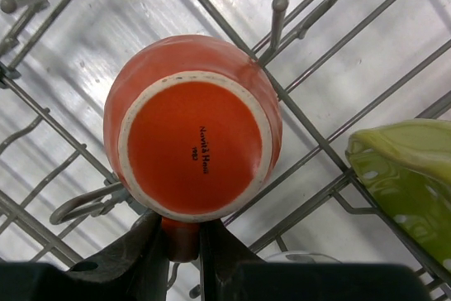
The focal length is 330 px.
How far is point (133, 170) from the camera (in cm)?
7.8
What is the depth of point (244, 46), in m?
0.182
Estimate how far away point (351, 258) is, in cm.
24.2
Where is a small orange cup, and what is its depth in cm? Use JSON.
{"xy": [192, 121], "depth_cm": 7.5}
